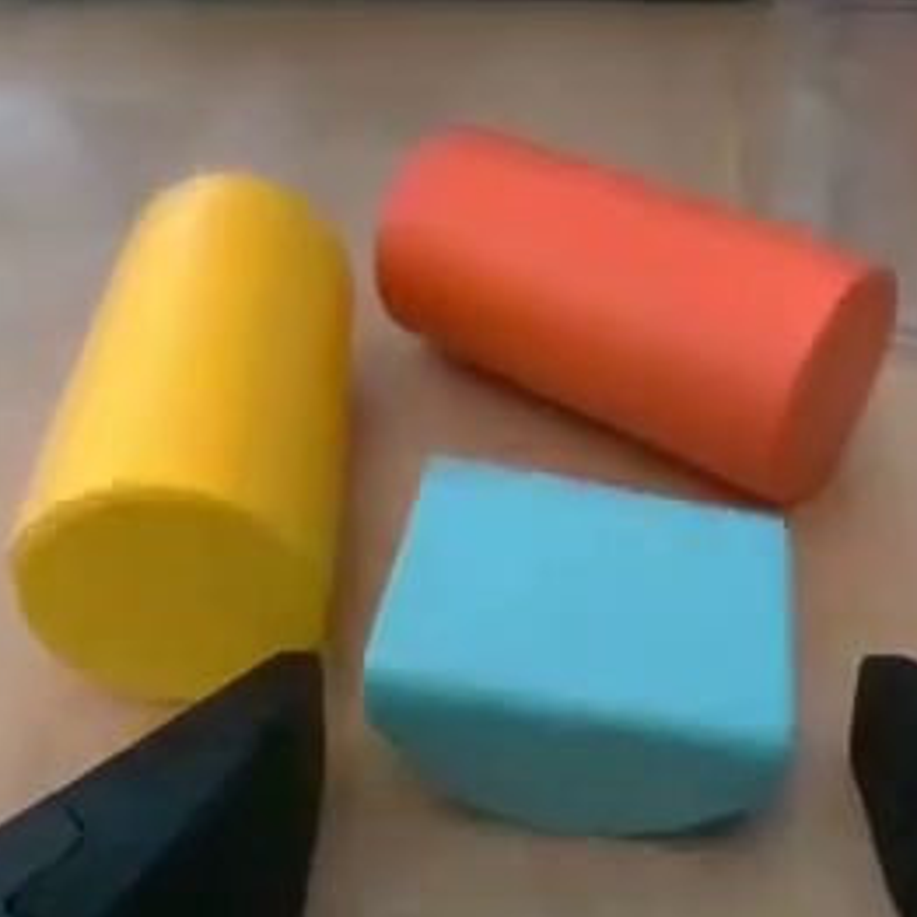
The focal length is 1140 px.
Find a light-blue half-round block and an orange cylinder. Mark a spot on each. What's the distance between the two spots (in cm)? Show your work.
Light-blue half-round block: at (579, 645), depth ~ 9.9 cm
Orange cylinder: at (635, 302), depth ~ 13.1 cm
Difference in the image plane ~ 3.7 cm
Depth difference = 13.1 - 9.9 = 3.2 cm
Straight-line distance = sqrt(difference in the image plane**2 + depth difference**2) = sqrt(3.7**2 + 3.2**2) = 4.9 cm
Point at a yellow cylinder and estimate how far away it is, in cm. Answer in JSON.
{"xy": [190, 428], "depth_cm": 10.8}
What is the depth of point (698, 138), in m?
0.221
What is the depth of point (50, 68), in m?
0.255
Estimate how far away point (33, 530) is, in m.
0.104
